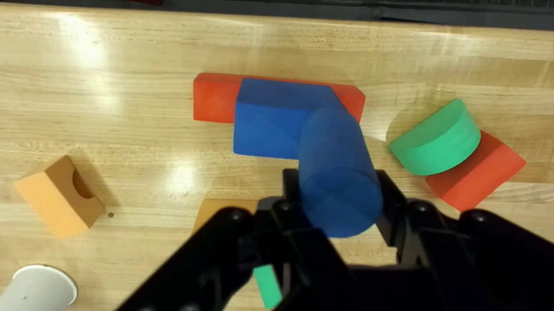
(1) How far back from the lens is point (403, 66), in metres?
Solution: 0.30 m
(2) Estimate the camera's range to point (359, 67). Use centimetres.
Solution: 30 cm
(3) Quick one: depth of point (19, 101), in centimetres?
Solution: 32 cm
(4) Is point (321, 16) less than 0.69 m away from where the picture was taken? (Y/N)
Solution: N
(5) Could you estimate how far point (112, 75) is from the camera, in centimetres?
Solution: 31 cm
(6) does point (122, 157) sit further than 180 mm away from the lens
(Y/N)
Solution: Y
